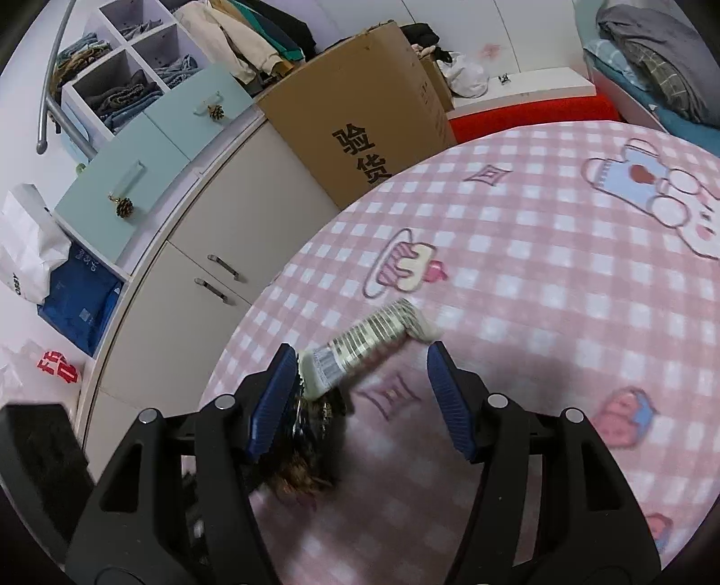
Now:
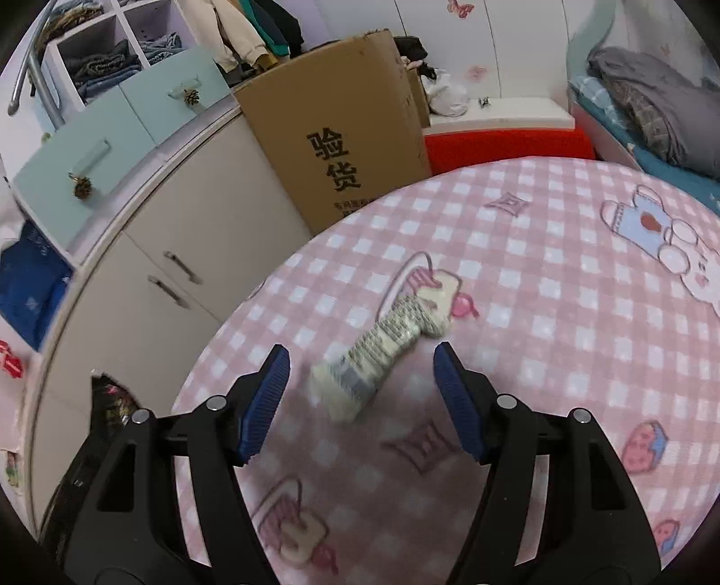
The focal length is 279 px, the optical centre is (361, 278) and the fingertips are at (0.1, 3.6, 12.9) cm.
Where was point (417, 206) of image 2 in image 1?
[406, 189]
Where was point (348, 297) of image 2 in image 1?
[344, 273]
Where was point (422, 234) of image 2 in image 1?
[407, 213]
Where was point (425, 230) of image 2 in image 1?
[410, 209]
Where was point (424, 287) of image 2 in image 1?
[403, 258]
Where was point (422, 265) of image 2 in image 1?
[404, 240]
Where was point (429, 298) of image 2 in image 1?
[407, 267]
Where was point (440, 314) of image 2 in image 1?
[414, 280]
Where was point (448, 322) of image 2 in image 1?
[420, 286]
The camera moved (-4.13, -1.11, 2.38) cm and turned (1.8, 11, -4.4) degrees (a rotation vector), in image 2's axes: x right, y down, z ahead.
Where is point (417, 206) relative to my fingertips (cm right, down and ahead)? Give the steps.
In image 1: (406, 189)
Lens distortion: small
Without the rotation = (406, 189) rotated by (-1.8, -11, 4.4) degrees = (358, 201)
Shift in x = 358 - 417 = -59 px
Pixels from centre = 358 - 361 = -3 px
Depth = (focal length * move right - pixels from centre * move ahead) / shift = (279 * (-4.13) - (-3) * 2.38) / (-59) = (-1152.27 - (-7.14)) / (-59) = -1145.13 / (-59) = 19.4 cm
Right of the camera ~ 4.0 cm
Down from the camera ~ -5.1 cm
From the fingertips = (right, down, depth) - fingertips = (4.0, -5.1, 19.4) - (0.1, 3.6, 12.9) = (3.9, -8.7, 6.5) cm
Between the fingers? no
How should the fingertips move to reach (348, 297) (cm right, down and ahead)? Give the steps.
In image 1: (344, 273)
Lens distortion: small
Without the rotation = (344, 273) rotated by (-1.8, -11, 4.4) degrees = (289, 278)
Shift in x = 289 - 348 = -59 px
Pixels from centre = 289 - 361 = -72 px
Depth = (focal length * move right - pixels from centre * move ahead) / shift = (279 * (-4.13) - (-72) * 2.38) / (-59) = (-1152.27 - (-171.36)) / (-59) = -980.91 / (-59) = 16.6 cm
Right of the camera = (x - centre x) * depth / focal length = (348 - 361) * 16.6 / 279 = -0.8 cm
Down from the camera = (y - centre y) * depth / focal length = (297 - 278) * 16.6 / 279 = 1.1 cm
From the fingertips = (right, down, depth) - fingertips = (-0.8, 1.1, 16.6) - (0.1, 3.6, 12.9) = (-0.9, -2.5, 3.7) cm
Between the fingers? no
